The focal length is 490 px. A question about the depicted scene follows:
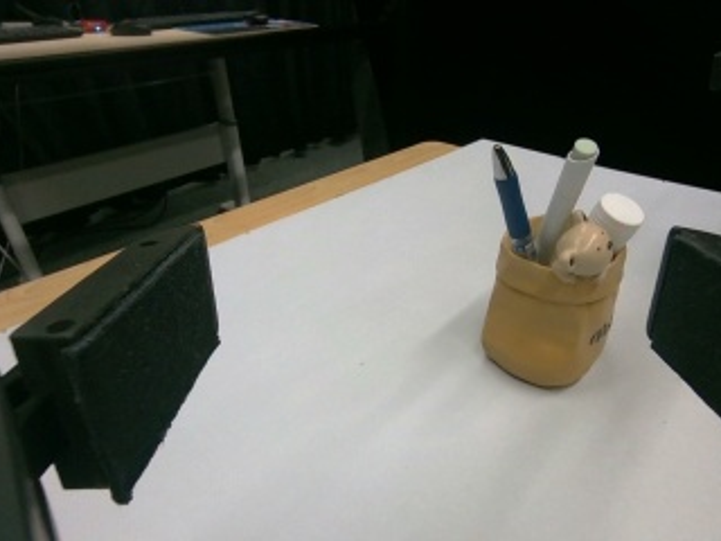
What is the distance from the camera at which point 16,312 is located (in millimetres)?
413

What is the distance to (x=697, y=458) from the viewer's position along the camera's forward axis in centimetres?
23.6

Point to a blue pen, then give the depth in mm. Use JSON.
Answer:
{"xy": [514, 204], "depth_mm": 248}

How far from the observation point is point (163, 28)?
4.678 ft

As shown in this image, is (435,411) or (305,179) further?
(305,179)

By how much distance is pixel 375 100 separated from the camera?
5.252 ft

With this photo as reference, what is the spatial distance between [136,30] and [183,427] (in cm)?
132.4

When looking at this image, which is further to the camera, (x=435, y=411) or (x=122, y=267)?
(x=435, y=411)

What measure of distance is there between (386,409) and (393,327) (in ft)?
0.248

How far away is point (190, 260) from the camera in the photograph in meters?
0.089

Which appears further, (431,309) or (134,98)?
(134,98)

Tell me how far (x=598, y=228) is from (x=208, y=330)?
0.688ft

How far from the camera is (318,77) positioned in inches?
103.20

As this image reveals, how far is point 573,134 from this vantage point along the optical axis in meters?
1.005

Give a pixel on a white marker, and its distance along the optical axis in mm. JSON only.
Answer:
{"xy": [571, 192], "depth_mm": 229}

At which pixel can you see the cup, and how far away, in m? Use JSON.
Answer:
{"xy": [550, 327], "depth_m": 0.265}

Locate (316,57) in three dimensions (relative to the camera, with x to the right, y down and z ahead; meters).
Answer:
(-0.224, -1.110, 2.571)

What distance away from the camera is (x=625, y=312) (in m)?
0.343

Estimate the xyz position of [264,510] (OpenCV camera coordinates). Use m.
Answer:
(-0.044, 0.113, 0.232)

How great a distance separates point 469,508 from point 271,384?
0.138m
